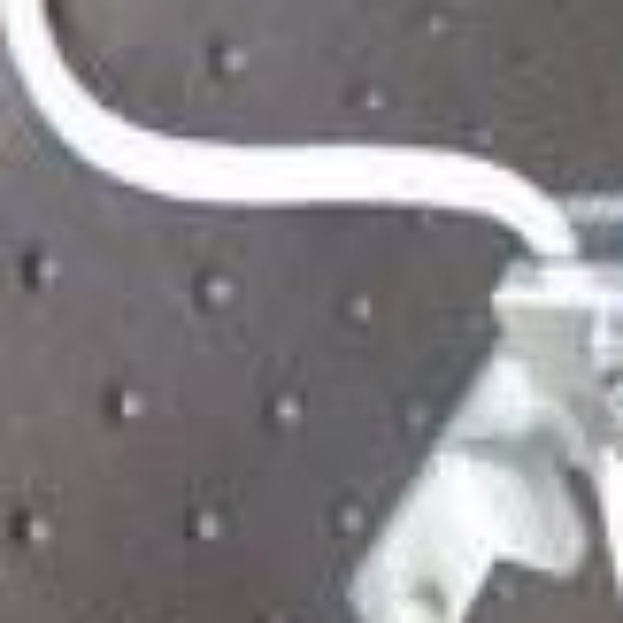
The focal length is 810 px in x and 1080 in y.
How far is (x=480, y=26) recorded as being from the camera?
7.63 inches

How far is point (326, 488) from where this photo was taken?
0.557 feet

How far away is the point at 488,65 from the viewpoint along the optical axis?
19.5 cm

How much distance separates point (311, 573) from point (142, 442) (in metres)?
0.04

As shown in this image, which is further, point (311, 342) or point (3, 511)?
point (311, 342)

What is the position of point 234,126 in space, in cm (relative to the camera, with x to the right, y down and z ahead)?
(-1.5, -2.7, 15.7)

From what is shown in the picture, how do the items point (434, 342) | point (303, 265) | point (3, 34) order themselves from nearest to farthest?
point (3, 34) → point (303, 265) → point (434, 342)

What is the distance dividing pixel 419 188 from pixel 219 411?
0.181 feet

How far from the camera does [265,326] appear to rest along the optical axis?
16.1 cm

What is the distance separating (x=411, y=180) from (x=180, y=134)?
4.9 cm

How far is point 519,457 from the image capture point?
16.7cm

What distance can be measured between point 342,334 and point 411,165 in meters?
0.05

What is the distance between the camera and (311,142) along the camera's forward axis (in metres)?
0.17

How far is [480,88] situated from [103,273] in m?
0.10

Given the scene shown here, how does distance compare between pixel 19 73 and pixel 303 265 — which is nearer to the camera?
pixel 19 73

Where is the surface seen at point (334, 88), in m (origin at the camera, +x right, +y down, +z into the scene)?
(0.005, -0.036, 0.170)

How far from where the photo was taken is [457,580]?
0.19 metres

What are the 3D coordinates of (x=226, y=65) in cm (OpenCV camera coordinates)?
(-1.7, -3.7, 15.7)

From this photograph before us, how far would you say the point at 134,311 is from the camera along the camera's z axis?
0.479ft

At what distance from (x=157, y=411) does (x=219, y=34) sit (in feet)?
0.18

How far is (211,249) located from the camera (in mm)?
155

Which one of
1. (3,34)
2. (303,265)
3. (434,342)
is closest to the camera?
(3,34)

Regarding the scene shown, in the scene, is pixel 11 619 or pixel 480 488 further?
pixel 480 488
